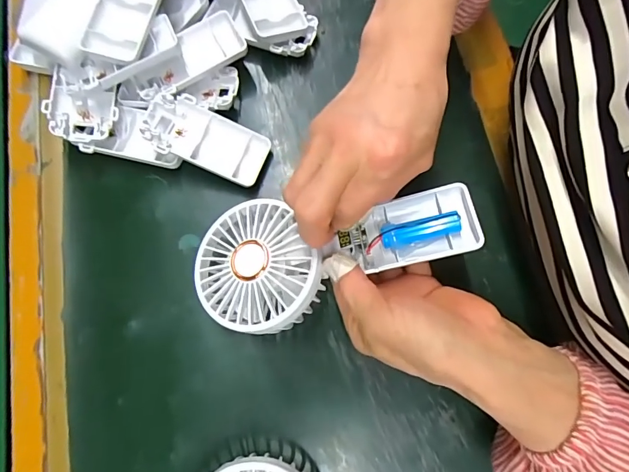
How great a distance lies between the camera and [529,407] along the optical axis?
0.697 ft

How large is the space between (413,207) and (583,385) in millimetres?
134

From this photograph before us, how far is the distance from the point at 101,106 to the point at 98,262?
12.9 centimetres

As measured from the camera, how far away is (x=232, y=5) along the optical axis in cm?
37.2

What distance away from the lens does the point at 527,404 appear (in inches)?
8.35

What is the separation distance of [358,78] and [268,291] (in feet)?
0.454

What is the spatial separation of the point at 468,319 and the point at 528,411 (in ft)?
0.173

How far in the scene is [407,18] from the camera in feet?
0.755

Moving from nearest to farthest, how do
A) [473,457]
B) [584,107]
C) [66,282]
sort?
[584,107] → [473,457] → [66,282]

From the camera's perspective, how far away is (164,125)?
1.102 ft

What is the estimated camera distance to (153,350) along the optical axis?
0.994 feet

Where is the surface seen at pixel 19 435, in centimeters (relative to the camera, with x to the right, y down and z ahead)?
(-20.4, 13.8, 28.8)

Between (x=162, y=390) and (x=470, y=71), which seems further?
(x=470, y=71)

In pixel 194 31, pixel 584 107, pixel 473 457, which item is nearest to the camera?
pixel 584 107

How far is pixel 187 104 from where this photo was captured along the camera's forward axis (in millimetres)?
325

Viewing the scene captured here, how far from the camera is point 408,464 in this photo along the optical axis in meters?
0.282

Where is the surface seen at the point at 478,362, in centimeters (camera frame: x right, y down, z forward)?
(8.3, 6.4, 21.0)

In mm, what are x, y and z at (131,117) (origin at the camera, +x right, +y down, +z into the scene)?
(-152, -98, 344)

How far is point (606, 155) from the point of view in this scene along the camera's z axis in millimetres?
201

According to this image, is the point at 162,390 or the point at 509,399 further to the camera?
the point at 162,390

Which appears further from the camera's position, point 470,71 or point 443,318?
point 470,71

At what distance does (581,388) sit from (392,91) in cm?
18.6

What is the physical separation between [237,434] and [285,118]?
247mm
